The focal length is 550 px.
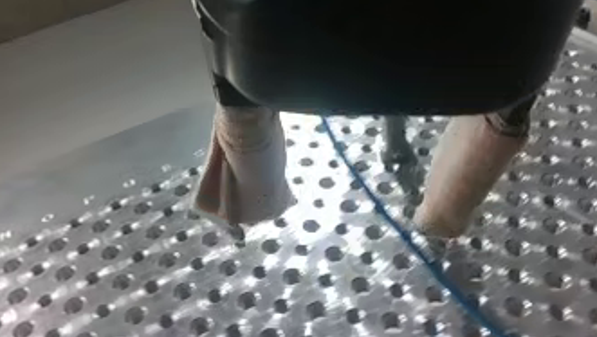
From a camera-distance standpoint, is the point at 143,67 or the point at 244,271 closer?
the point at 244,271

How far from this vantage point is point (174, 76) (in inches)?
14.54

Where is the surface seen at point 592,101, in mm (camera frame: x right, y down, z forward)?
(152, -35, 277)

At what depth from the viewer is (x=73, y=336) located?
218 mm

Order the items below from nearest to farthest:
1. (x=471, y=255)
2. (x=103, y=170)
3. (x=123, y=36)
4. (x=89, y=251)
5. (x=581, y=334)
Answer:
(x=581, y=334) < (x=471, y=255) < (x=89, y=251) < (x=103, y=170) < (x=123, y=36)

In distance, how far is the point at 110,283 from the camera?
23.5 centimetres

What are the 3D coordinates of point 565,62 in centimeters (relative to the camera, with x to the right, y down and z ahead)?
(15.3, -6.1, 30.8)

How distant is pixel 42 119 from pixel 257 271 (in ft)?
0.674

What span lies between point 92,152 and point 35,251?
2.81 inches

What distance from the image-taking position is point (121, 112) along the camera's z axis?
344mm

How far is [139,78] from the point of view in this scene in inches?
14.76

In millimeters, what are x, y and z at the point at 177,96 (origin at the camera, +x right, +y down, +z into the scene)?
(-76, -45, 349)

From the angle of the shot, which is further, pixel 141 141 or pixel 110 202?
pixel 141 141

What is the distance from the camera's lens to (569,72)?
0.981 ft

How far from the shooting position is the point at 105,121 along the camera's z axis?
1.111ft

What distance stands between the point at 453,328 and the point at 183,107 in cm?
21.4

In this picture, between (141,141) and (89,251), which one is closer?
(89,251)

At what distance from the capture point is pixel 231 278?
0.226 meters

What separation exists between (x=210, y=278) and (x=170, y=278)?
1.7 centimetres

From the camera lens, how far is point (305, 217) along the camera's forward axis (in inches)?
9.69

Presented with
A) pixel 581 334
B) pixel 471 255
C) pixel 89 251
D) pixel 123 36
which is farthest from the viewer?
pixel 123 36

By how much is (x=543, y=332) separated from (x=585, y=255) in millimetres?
41

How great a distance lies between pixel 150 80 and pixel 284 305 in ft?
0.703
